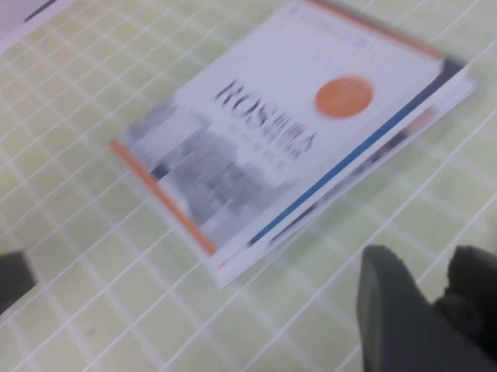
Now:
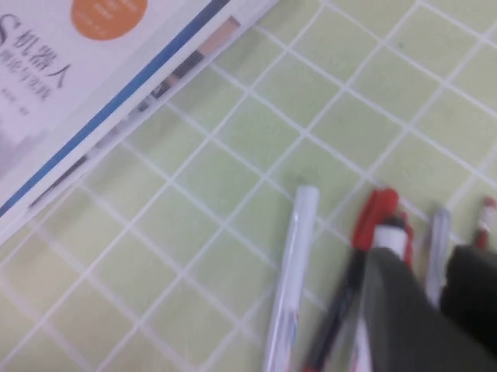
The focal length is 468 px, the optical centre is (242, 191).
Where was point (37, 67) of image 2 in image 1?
[290, 137]
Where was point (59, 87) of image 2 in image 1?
[307, 149]
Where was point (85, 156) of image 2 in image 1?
[315, 204]
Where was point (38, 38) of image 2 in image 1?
[290, 118]
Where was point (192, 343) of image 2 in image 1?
hidden
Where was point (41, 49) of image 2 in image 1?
[293, 125]
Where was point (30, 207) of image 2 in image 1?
[272, 241]
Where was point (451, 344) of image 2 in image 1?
on the gripper
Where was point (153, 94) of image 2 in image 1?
[369, 159]
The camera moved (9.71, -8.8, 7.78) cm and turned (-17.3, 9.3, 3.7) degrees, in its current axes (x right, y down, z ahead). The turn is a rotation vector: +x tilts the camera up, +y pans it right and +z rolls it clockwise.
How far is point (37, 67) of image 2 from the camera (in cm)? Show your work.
In image 1: (290, 137)
Lens distortion: small
With the camera's turn undone = (290, 137) rotated by (17.3, -9.3, -3.7) degrees = (205, -17)
Parallax in x = 205 - 37 = 168 px
Pixels from centre = 205 - 242 = -37 px
Depth = (focal length * move right - pixels from centre * move ahead) / parallax = (468 * 9.71 - (-37) * 7.78) / 168 = (4544.28 - (-287.86)) / 168 = 4832.14 / 168 = 28.8 cm
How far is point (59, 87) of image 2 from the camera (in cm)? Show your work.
In image 1: (307, 149)
Lens distortion: small
With the camera's turn undone = (307, 149) rotated by (17.3, -9.3, -3.7) degrees = (224, -3)
Parallax in x = 224 - 59 = 165 px
Pixels from centre = 224 - 242 = -18 px
Depth = (focal length * move right - pixels from centre * move ahead) / parallax = (468 * 9.71 - (-18) * 7.78) / 165 = (4544.28 - (-140.04)) / 165 = 4684.32 / 165 = 28.4 cm
